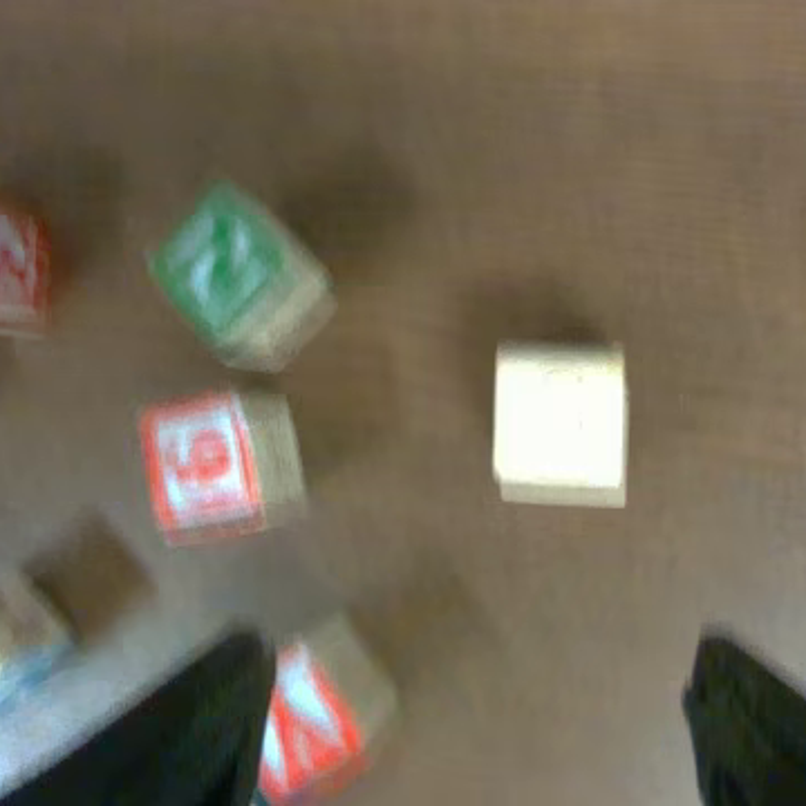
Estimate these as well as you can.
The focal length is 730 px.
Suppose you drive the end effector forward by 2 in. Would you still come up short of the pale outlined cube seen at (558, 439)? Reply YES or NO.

YES

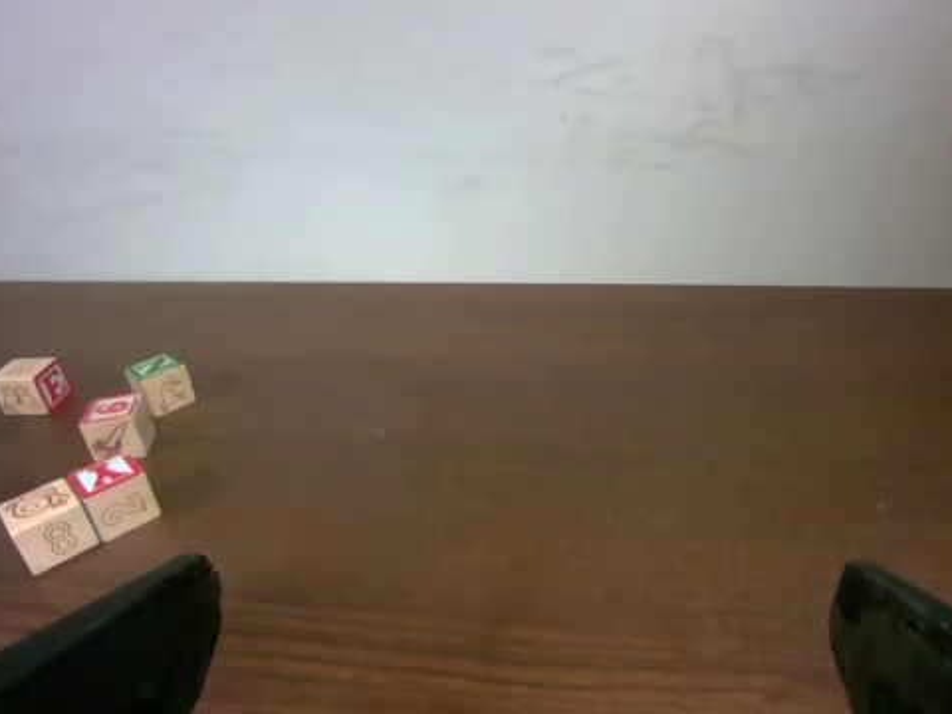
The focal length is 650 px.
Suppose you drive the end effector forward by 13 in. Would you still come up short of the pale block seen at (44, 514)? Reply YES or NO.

NO

